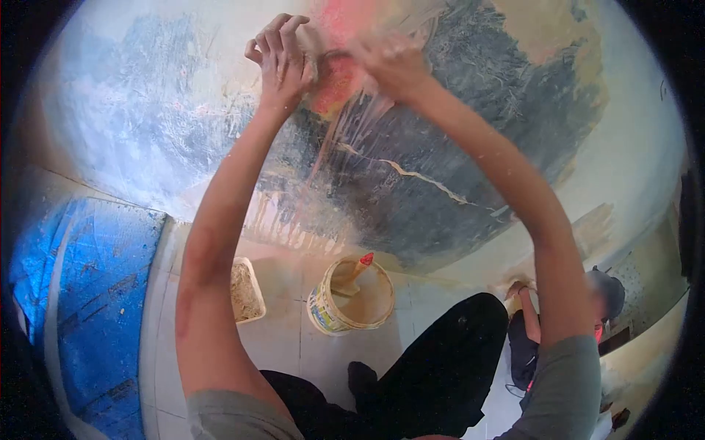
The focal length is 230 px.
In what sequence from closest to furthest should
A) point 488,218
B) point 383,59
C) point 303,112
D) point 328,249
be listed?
point 383,59
point 303,112
point 488,218
point 328,249

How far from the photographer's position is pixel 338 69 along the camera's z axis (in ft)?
0.903

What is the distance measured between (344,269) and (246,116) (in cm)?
43.9

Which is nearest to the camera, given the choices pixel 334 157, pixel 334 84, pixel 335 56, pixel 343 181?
pixel 335 56

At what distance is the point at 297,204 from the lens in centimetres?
51.5

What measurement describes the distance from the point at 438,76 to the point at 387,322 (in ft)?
2.236

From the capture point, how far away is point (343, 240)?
2.117ft

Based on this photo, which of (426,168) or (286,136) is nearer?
(286,136)

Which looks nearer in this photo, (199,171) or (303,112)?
(303,112)

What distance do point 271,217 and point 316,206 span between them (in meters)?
0.130

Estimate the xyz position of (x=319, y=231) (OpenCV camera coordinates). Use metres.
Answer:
(-0.080, 0.019, 0.609)

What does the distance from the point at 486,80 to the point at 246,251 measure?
0.763 metres

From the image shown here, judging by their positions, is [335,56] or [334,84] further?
[334,84]

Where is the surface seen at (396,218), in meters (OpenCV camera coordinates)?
(0.117, -0.016, 0.562)

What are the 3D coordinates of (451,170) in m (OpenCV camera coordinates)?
(0.215, -0.115, 0.433)

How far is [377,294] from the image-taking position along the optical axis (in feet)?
1.937

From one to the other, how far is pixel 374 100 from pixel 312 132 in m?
0.121

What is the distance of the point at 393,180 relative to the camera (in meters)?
0.457

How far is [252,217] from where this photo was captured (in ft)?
1.814

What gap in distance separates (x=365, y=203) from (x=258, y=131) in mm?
319

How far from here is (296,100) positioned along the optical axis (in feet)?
0.894

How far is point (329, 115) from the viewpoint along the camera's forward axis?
1.115ft

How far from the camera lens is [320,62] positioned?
0.263 m
